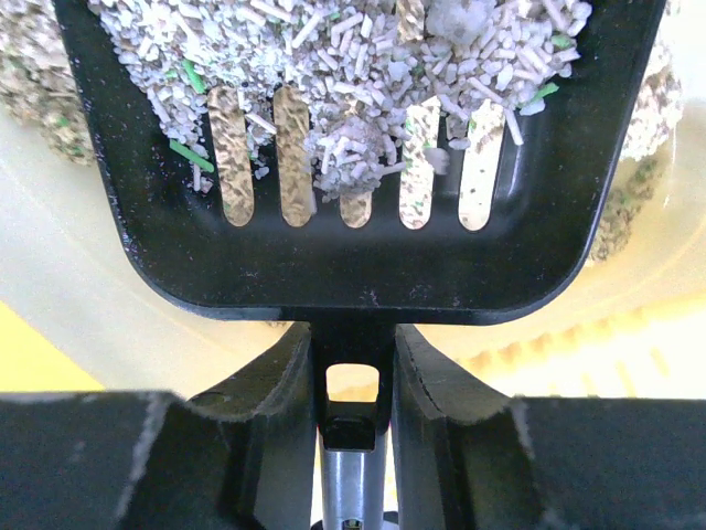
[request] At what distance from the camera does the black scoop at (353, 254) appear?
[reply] The black scoop at (353, 254) sits about 12.2 centimeters away.
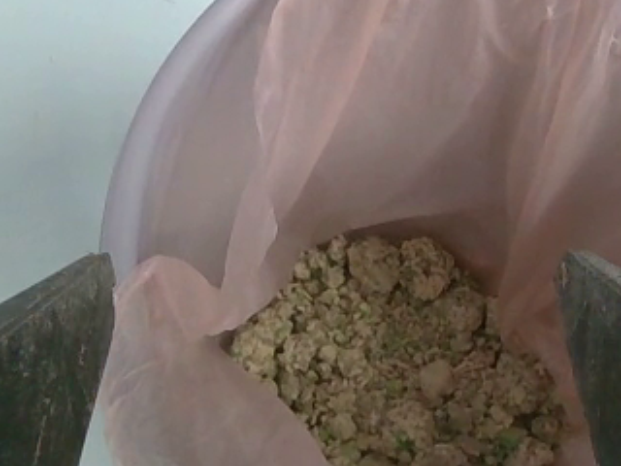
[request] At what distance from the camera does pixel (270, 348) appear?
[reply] Pixel (270, 348) sits about 36.2 centimeters away.
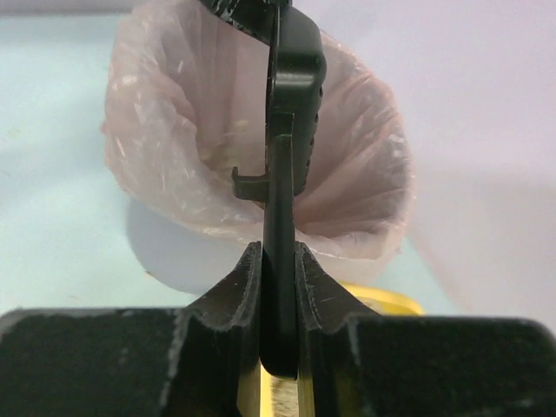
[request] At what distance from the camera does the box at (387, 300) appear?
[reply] The box at (387, 300) sits about 38.4 centimeters away.
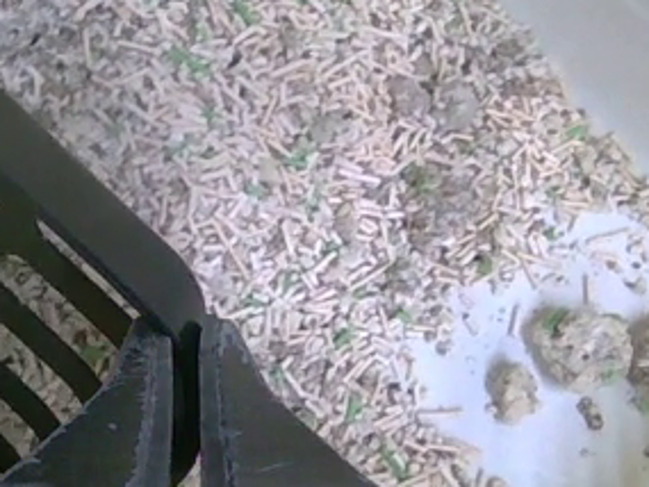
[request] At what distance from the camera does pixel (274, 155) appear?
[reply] Pixel (274, 155) sits about 24.9 centimeters away.
